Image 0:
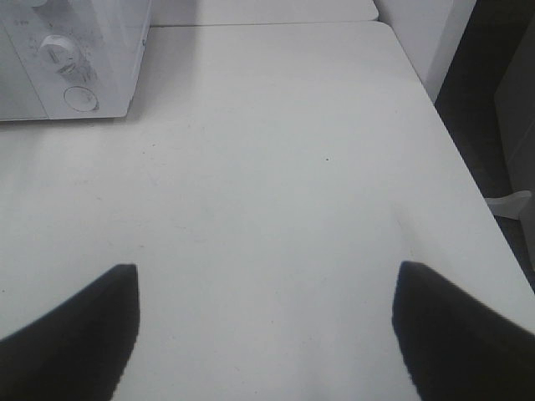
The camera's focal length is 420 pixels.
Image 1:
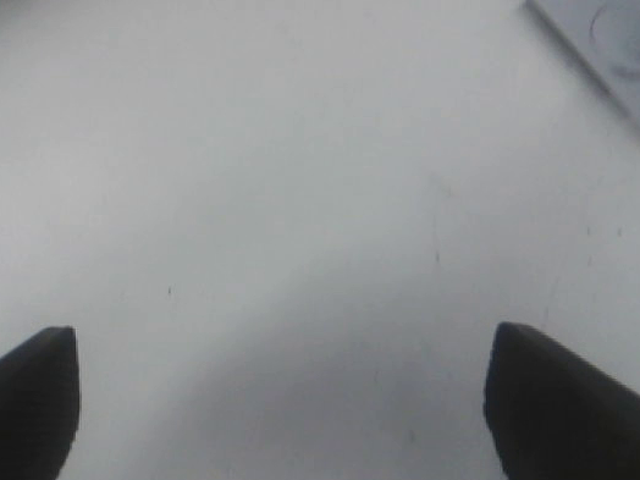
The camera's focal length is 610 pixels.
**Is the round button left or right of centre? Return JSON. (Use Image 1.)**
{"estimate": "right"}

